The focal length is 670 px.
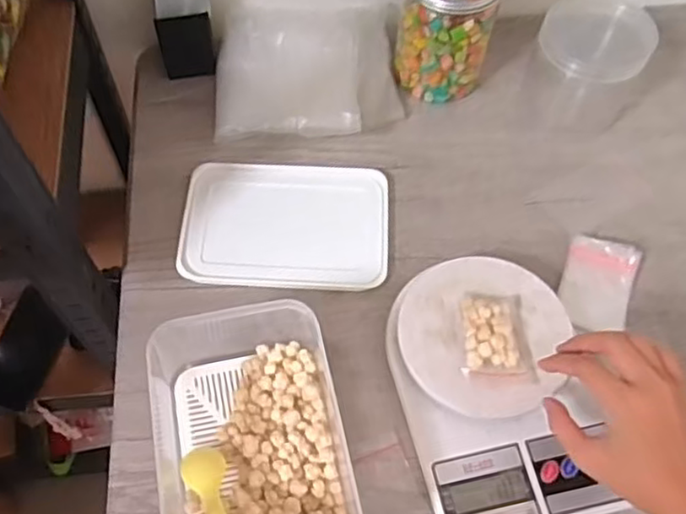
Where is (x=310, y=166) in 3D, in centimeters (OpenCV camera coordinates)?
(-3.3, -8.7, 65.3)

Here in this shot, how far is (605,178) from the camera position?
2.161ft

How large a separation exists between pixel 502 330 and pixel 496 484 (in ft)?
0.373

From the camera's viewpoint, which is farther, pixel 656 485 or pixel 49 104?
pixel 49 104

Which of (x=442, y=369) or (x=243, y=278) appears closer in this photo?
(x=442, y=369)

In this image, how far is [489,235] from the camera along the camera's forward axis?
2.061ft

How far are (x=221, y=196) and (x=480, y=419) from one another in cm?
30.7

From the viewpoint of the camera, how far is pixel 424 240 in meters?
0.627

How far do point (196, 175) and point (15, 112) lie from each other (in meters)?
0.170

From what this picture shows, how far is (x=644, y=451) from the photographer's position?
426 mm

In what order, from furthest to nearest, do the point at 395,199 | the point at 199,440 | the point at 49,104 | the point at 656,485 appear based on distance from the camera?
1. the point at 395,199
2. the point at 49,104
3. the point at 199,440
4. the point at 656,485

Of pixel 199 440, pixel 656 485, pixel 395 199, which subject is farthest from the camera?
pixel 395 199

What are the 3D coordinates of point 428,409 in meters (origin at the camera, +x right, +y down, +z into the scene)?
(0.064, 0.117, 0.517)

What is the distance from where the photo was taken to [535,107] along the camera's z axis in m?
0.705

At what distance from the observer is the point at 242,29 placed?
27.15 inches

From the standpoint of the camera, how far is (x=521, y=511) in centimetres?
49.6

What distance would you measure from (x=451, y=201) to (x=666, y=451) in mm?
299

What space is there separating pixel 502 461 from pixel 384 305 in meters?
0.159

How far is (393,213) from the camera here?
64.3 cm

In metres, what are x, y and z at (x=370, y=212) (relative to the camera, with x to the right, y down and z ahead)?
(0.025, -0.041, 0.624)

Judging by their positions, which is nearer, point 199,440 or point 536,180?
point 199,440

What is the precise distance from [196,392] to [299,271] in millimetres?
143

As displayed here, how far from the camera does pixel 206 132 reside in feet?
2.274
